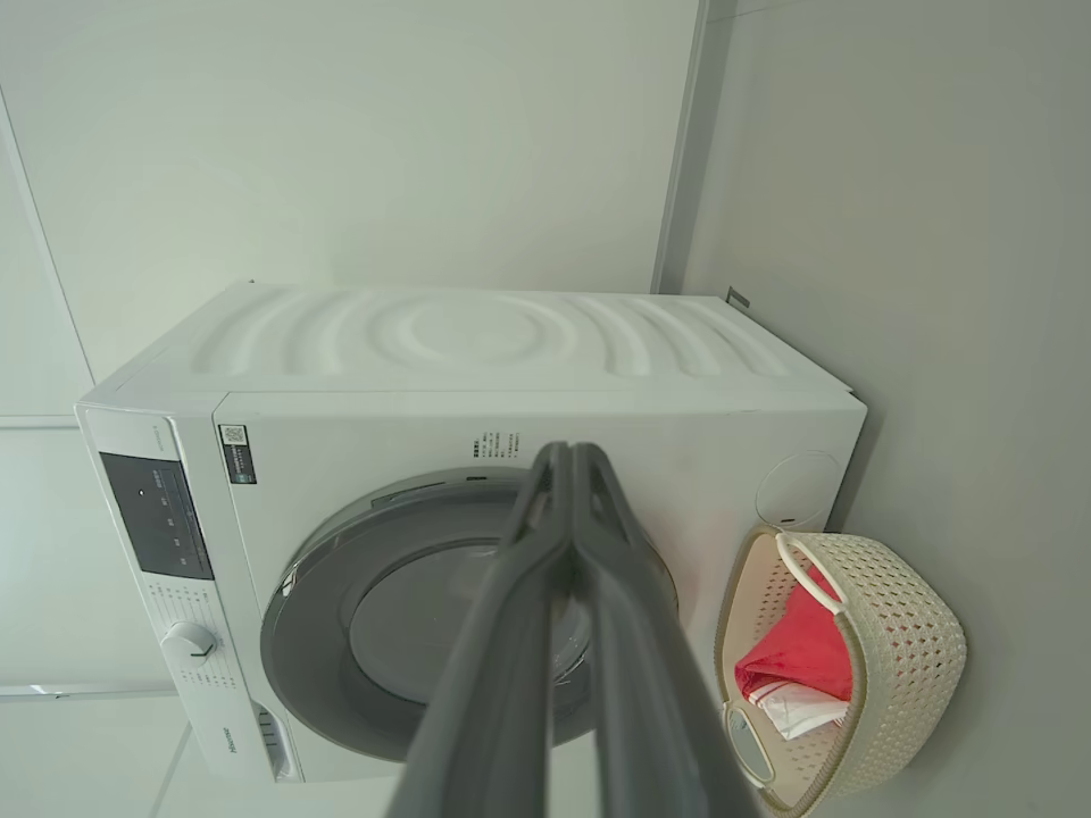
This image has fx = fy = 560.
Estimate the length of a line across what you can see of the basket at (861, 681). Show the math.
Actual span ≈ 26.2 cm
Opposite edges: (719, 665), (951, 691)
Apparent span = √((951 − 719)² + (691 − 665)²) = 233 px
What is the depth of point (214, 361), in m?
0.597
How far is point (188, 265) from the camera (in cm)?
96.7
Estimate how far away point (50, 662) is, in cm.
129.8
